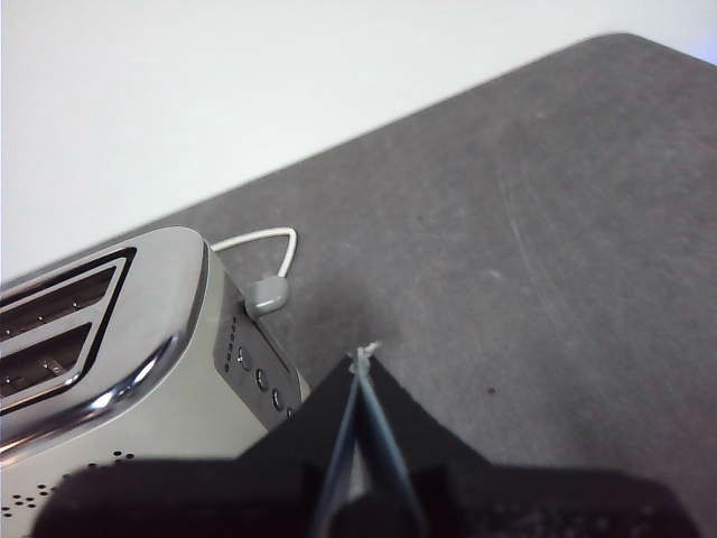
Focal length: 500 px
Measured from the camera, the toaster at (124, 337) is 24.6 centimetres away.
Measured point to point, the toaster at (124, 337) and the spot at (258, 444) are 19.0 centimetres apart.
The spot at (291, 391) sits 34.7 centimetres from the camera.
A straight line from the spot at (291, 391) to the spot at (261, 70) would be 51.8 centimetres long.
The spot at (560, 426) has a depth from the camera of 32.6 centimetres.
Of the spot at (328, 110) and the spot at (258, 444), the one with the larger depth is the spot at (328, 110).
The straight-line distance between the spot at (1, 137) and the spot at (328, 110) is 46.5 centimetres.
